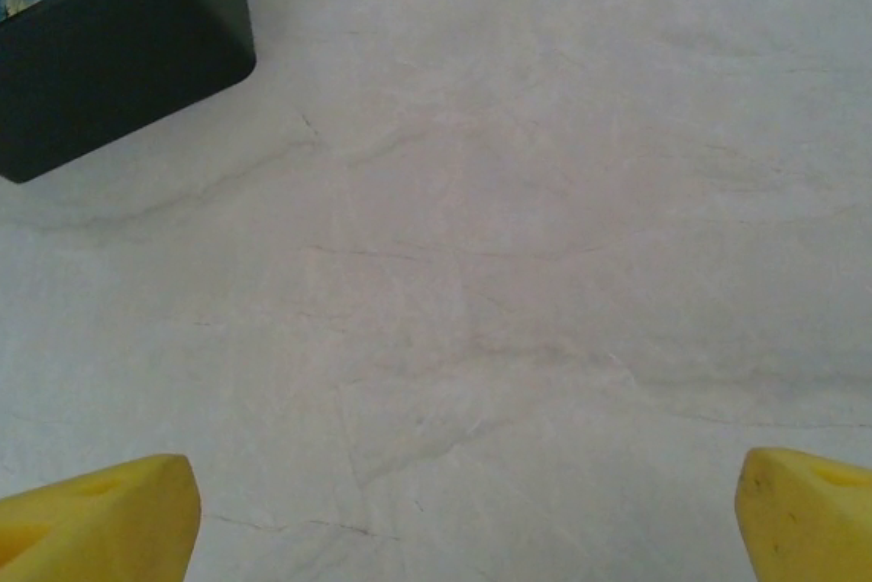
**Please report the left/right offset of the box near (106, 40) from the gripper. Use inches. Just the number. Positive means right.**
-6.9

**how far ahead of the gripper tips is the box near (106, 40) along its axis
Use inches. Just the number.**
9.4

**From the gripper's perspective, how far above or below its aim is the box near (106, 40), in inches? Just the number. Use signs: + is up.**
+1.5

